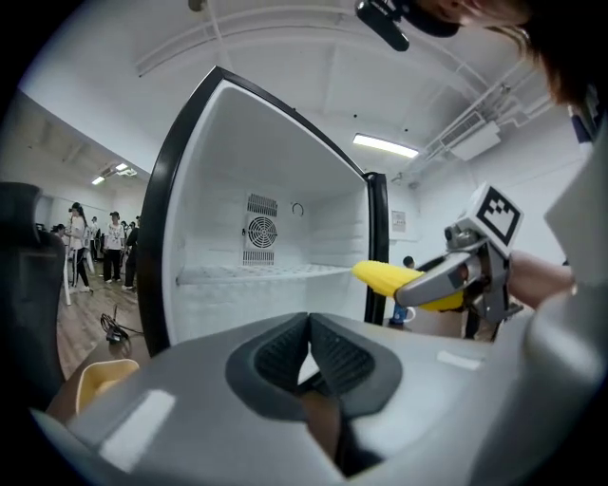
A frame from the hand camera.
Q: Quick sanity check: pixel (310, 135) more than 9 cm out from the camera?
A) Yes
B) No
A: A
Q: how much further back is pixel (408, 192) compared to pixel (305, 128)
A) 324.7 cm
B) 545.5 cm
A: A
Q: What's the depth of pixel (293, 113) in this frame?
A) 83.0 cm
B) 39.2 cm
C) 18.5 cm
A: C
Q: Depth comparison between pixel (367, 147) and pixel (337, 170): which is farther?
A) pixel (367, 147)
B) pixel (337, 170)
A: A
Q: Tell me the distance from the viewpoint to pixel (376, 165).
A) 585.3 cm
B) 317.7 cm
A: B
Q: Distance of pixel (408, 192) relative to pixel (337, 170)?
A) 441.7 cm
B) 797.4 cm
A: A
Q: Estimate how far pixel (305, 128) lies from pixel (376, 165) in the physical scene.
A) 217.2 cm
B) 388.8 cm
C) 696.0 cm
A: B
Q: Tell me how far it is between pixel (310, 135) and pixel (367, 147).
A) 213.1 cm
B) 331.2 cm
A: B
